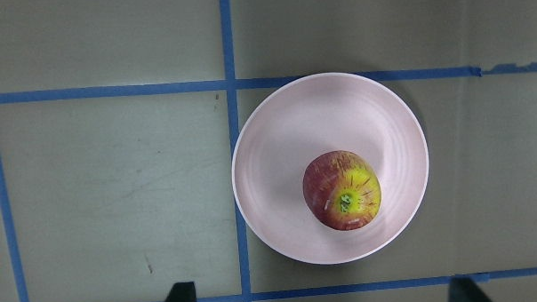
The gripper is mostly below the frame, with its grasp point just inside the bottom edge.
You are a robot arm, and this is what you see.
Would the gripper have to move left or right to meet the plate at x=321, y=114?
Right.
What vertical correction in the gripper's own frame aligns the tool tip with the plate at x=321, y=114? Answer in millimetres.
Up 60 mm.
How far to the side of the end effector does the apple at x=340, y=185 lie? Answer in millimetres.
Right 33 mm.
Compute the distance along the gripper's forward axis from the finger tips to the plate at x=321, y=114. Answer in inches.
Around 9.7 in.
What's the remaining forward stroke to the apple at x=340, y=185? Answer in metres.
Around 0.189 m.
